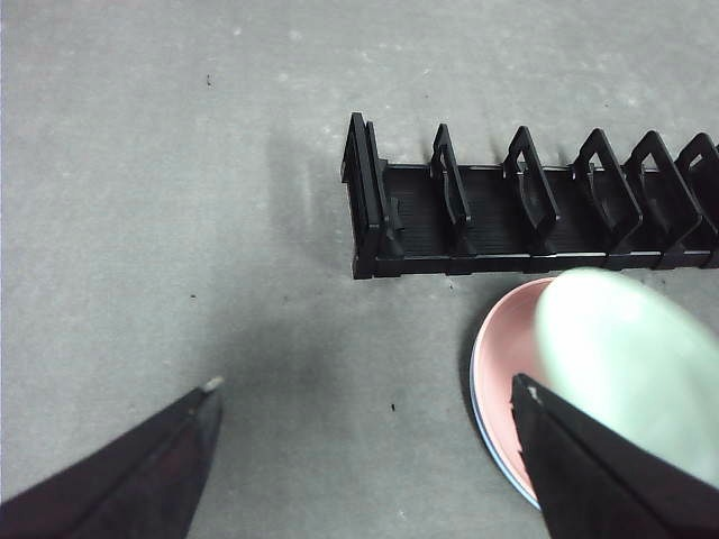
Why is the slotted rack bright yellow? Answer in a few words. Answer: It isn't yellow; it's black.
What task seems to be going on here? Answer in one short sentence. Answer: Plates seem to be getting sorted into a dish rack.
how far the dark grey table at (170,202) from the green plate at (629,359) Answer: Roughly 395 millimeters.
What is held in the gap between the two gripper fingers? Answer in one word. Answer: Nothing
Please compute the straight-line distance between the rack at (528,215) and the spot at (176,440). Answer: That's roughly 419 millimeters.
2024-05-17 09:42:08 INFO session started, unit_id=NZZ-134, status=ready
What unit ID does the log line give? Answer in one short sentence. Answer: The unit ID is NZZ-134.
